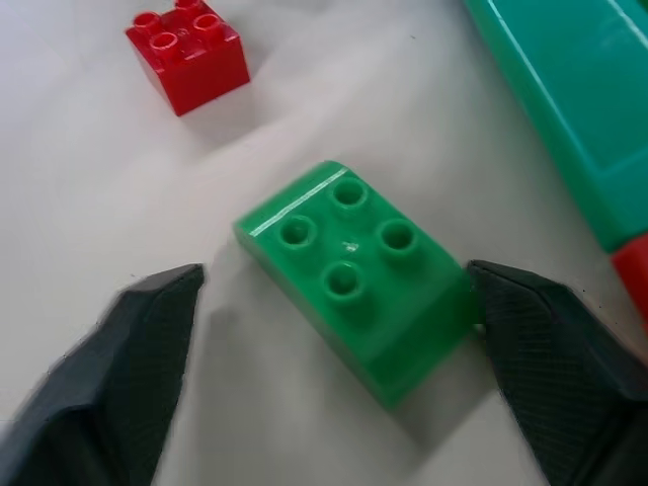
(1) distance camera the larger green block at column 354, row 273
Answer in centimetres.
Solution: Close to 8.9 cm.
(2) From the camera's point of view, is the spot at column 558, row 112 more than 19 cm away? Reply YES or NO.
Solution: NO
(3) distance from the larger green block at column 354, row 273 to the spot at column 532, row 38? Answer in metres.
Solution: That's roughly 0.078 m.
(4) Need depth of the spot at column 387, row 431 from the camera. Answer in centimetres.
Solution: Depth: 9.3 cm.
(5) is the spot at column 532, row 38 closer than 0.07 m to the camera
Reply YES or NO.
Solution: NO
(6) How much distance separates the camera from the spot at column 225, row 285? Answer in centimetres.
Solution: It's 11.5 cm away.
